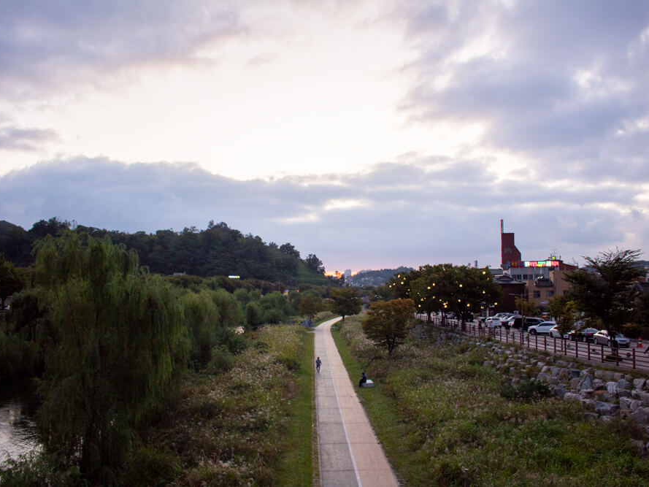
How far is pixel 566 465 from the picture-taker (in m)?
16.1

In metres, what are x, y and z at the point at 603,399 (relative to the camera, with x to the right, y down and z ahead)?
(12.55, 7.01, 20.05)

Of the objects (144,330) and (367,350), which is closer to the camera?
(144,330)

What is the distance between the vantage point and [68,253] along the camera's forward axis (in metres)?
17.8

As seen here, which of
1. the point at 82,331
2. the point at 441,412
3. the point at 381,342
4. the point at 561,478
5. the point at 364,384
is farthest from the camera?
the point at 381,342

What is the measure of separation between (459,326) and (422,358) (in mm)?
17555

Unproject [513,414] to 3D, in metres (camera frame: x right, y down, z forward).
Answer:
(8.82, 7.97, 20.83)

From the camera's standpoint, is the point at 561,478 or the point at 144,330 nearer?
the point at 561,478

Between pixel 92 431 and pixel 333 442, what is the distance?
10155 mm

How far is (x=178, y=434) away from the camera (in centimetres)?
2108

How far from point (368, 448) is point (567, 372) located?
11877 mm

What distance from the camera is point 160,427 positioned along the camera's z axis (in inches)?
881

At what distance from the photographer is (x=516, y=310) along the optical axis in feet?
224

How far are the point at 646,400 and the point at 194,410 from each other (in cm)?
2108

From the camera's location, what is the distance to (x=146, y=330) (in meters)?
18.8

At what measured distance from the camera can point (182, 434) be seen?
825 inches

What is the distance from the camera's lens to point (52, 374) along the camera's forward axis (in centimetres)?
1789

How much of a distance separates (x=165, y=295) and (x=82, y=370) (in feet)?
15.2

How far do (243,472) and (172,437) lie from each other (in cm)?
576

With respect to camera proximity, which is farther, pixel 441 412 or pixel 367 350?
pixel 367 350

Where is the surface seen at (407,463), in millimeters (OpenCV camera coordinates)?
(3384, 8926, 18200)

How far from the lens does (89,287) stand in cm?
1788

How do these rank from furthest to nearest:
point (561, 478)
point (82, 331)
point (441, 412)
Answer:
point (441, 412)
point (82, 331)
point (561, 478)
